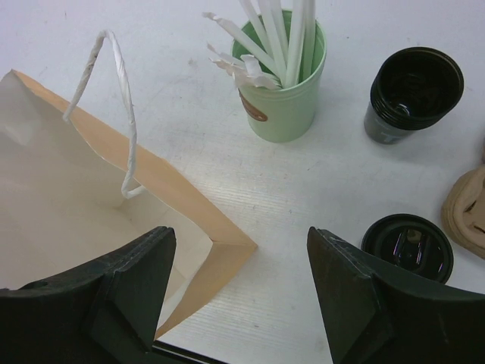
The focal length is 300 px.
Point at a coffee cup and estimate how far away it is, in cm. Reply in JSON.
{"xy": [414, 95], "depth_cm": 38.2}
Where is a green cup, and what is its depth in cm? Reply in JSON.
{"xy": [282, 107], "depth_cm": 34.8}
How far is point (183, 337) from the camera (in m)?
0.422
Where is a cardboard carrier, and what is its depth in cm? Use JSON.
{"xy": [469, 213], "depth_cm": 37.4}
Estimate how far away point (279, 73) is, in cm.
37.7
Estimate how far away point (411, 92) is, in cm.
38.3
